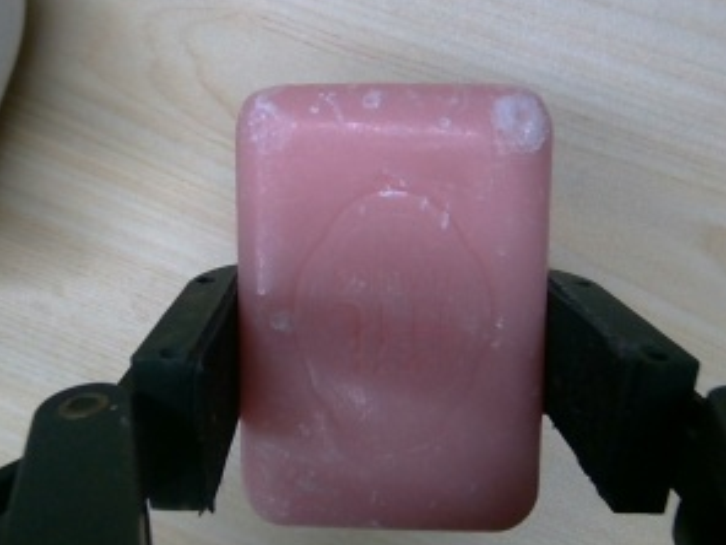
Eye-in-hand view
Determine whether the pink soap bar is wider than 10 cm.
nope
What is the maximum extent of the pink soap bar?
7.0 cm
How much distance separates the camera from the pink soap bar?
8.1 cm
